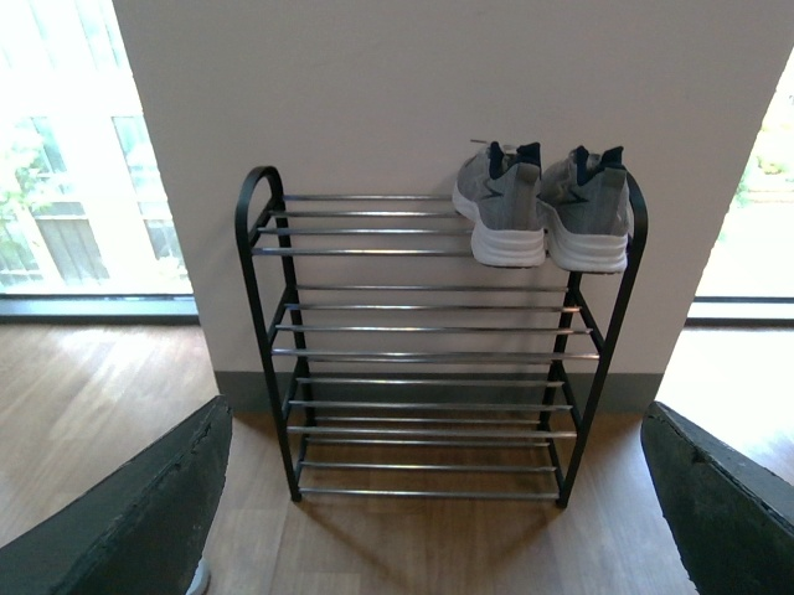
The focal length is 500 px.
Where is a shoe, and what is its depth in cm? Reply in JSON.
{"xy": [498, 186], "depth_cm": 52.6}
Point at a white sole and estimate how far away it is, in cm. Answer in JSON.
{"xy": [519, 248], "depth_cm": 53.3}
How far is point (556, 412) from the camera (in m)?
1.029
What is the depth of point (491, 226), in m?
0.541
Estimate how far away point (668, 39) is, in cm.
56.4
